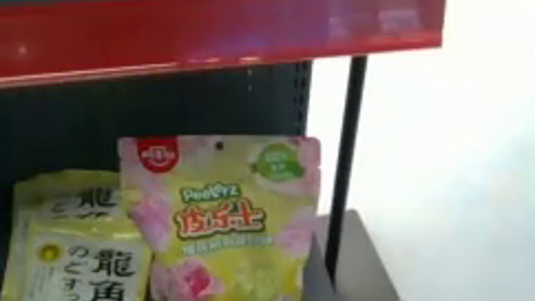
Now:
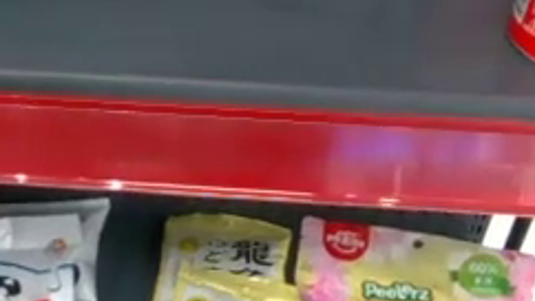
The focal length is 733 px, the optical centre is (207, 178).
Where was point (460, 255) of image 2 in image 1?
[256, 148]
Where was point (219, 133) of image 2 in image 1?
out of view
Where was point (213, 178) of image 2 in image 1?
out of view
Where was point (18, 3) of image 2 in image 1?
out of view
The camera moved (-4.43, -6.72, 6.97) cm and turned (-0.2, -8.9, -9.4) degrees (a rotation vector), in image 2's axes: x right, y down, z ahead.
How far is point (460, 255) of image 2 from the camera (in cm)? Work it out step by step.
In image 1: (256, 148)
Lens distortion: small
With the camera's turn undone = (256, 148) rotated by (0.2, 8.9, 9.4) degrees = (377, 163)
Disparity in y = 163 - 255 = -92 px
Pixels from centre = 163 - 178 = -15 px
Depth = (focal length × move down - pixels from centre × move ahead) / disparity = (733 × (-6.72) - (-15) × 6.97) / (-92) = (-4925.76 - (-104.55)) / (-92) = -4821.21 / (-92) = 52.4 cm
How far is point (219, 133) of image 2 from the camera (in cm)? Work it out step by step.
In image 1: out of view, so can't triangulate
Depth by eye ≈ 30.1 cm
